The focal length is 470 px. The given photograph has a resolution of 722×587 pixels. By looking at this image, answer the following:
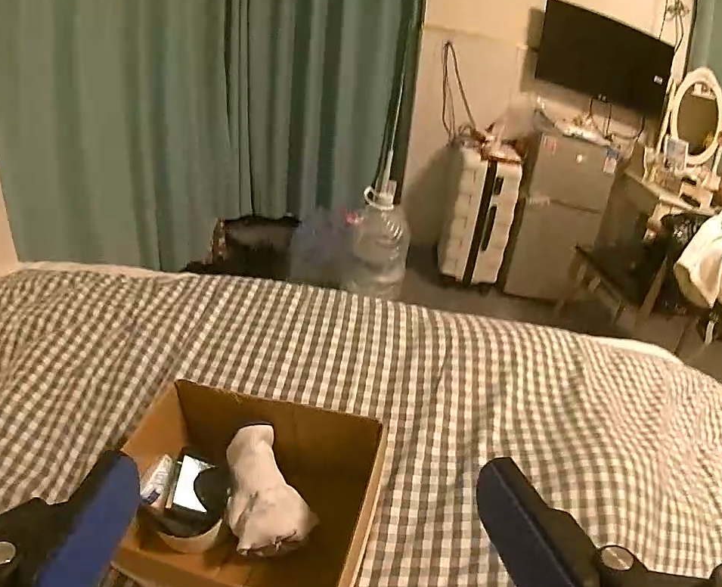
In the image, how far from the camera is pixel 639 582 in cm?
6.4

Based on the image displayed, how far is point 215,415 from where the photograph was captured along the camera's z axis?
1.451ft

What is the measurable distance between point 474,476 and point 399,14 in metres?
2.180

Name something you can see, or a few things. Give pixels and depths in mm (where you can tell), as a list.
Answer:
- water jug [373, 245]
- round bowl [189, 535]: 365 mm
- open cardboard box [355, 486]
- white sock [264, 495]: 385 mm
- blue-white tissue pack [159, 473]: 379 mm

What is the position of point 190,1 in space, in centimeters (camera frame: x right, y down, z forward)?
(-64.7, -120.4, 152.9)

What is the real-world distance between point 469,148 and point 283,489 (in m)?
1.822

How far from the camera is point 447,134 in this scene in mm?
2191

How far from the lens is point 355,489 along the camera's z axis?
0.446 m

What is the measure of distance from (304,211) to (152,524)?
7.235ft

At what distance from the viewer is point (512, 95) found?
2043mm

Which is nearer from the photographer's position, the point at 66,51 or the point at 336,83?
the point at 66,51

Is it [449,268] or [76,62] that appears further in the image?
[449,268]

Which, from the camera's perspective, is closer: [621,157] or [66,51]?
[66,51]

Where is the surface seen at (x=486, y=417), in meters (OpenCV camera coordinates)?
(0.152, 0.144, 0.528)

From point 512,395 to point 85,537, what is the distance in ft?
1.809

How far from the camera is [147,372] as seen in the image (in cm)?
54.3

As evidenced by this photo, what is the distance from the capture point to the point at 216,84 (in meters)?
1.997

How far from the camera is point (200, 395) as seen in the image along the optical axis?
1.427 ft
